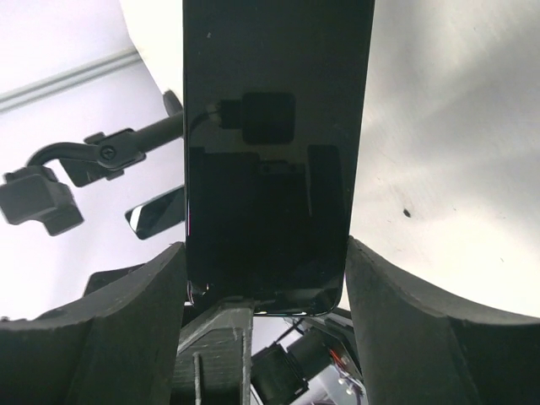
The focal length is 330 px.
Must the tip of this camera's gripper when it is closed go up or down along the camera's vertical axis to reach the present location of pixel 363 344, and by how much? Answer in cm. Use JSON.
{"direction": "down", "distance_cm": 2.9}

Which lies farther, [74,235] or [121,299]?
[74,235]

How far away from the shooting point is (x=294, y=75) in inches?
4.78

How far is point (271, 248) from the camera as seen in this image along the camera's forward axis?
0.138 meters

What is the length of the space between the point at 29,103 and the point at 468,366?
99.3 cm

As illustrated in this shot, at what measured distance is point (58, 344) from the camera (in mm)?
52

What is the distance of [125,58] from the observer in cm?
84.2

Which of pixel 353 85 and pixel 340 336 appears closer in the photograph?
pixel 353 85

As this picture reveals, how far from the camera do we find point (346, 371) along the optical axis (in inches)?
19.83

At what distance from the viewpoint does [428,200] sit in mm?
190

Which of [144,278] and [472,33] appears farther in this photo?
[472,33]

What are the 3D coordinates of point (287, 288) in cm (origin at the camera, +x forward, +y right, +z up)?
(14.3, 0.7, -3.6)

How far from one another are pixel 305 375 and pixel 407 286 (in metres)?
0.486

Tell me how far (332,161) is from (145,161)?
790 mm

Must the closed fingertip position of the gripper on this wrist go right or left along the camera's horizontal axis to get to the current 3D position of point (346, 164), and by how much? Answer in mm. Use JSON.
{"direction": "right", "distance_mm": 32}

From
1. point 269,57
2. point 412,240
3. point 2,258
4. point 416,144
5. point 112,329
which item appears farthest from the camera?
point 2,258

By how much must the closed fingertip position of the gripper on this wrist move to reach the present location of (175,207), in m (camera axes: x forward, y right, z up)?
(0.521, -0.194, 0.015)

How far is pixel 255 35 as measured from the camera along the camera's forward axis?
0.116 m

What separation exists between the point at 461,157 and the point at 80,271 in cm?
82.6

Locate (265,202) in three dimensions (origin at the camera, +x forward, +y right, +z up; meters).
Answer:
(0.134, -0.002, 0.002)

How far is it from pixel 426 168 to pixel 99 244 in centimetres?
78.6

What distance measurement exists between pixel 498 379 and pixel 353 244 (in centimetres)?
8.2

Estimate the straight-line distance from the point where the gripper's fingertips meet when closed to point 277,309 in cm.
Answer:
2.8

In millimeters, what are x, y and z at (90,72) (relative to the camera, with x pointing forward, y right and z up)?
(816, -451, 337)

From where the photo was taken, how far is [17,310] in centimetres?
71.8

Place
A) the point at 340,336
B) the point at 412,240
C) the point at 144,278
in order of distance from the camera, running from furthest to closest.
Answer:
the point at 340,336, the point at 412,240, the point at 144,278

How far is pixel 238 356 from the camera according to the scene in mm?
151
